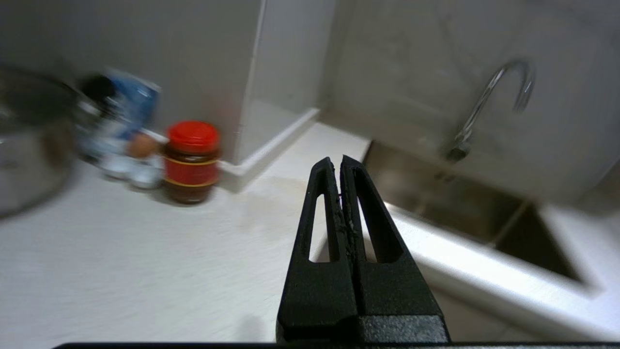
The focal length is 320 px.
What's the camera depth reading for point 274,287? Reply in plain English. Seen from the camera, point 274,287 lies at a depth of 38.9 cm.
